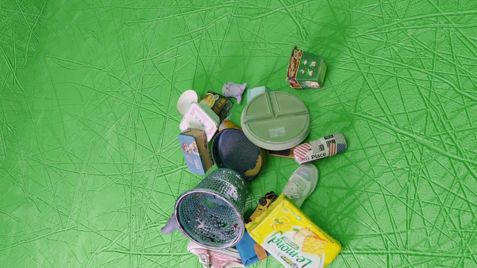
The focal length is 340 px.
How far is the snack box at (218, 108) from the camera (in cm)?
132.5
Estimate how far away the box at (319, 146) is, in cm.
102.8
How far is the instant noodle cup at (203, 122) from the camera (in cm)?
127.5
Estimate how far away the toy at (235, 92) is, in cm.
131.0
